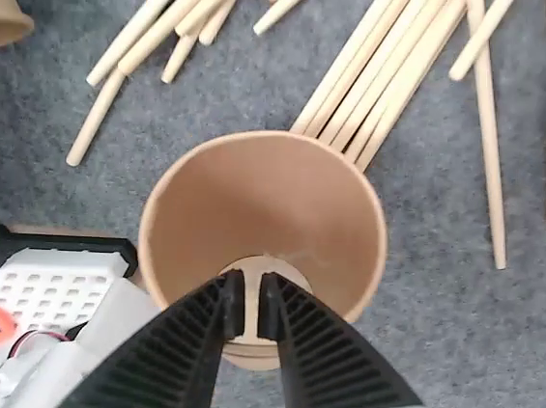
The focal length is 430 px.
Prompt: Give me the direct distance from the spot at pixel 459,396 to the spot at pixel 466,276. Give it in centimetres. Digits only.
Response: 8.9

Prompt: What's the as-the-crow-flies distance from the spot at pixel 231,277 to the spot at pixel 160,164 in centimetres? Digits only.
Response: 9.3

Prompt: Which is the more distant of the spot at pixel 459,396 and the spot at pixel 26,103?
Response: spot at pixel 459,396

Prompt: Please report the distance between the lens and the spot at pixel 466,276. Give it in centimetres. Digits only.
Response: 22.3

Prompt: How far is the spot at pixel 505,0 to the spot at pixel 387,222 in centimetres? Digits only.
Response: 10.2

